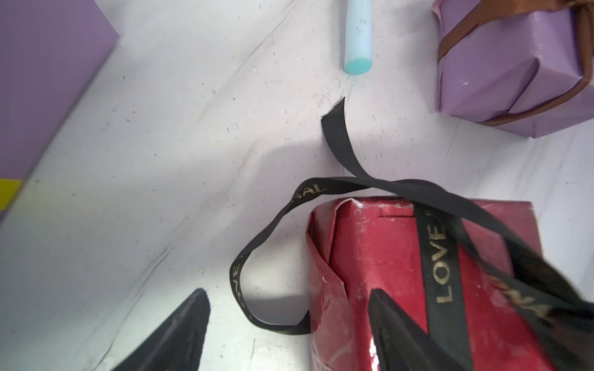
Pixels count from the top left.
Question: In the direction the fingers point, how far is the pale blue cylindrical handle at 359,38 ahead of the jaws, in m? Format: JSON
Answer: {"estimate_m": 0.16}

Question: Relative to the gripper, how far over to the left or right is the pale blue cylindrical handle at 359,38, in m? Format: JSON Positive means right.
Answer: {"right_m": 0.06}

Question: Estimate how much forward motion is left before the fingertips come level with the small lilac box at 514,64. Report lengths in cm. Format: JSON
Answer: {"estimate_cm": 12}

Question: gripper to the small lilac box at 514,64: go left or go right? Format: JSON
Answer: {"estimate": "right"}

